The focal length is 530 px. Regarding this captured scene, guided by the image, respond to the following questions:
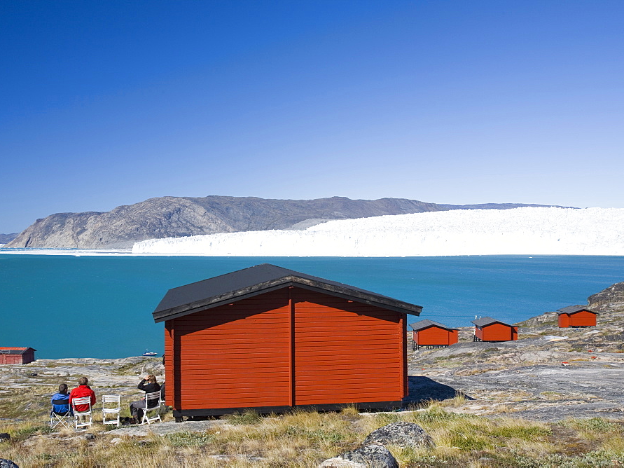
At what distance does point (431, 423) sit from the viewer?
1010 centimetres

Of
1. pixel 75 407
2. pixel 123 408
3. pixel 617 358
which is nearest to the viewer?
pixel 75 407

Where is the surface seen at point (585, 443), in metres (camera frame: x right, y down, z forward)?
(4.30, 3.29, 8.29)

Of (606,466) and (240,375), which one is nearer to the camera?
(606,466)

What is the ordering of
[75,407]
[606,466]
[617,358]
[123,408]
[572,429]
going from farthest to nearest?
[617,358]
[123,408]
[75,407]
[572,429]
[606,466]

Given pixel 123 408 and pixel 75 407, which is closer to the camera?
pixel 75 407

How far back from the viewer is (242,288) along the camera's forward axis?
11.5 meters

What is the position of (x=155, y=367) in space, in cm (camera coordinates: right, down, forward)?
(-834, 714, 2794)

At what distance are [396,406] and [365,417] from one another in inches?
46.4

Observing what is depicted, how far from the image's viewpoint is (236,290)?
37.6 feet

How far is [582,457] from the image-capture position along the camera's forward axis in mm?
7446

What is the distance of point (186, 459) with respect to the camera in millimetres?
8035

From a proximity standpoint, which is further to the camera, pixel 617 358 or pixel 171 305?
pixel 617 358

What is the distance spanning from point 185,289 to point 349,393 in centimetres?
591

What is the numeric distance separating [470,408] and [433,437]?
14.1 ft

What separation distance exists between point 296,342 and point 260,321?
96cm

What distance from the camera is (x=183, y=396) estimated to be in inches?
456

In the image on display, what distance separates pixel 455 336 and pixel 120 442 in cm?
2645

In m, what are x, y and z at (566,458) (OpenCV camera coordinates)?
(3.57, 3.16, 7.42)

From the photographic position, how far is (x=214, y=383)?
1163 cm

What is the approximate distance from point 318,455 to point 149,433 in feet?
13.1

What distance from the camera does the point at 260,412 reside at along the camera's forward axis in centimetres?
1172

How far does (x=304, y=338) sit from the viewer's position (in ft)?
39.1
